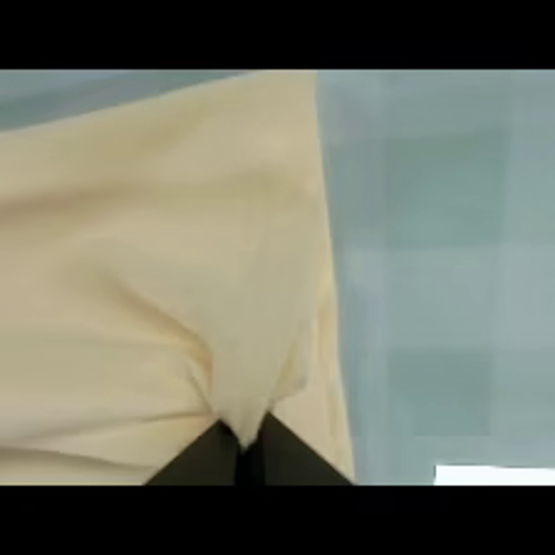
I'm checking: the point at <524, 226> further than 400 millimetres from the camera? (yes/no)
no
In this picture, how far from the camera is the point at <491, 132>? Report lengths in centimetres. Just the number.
19.9
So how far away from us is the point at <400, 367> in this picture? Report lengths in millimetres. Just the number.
232
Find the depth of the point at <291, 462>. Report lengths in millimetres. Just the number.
146
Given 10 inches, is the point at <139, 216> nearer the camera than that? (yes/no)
yes
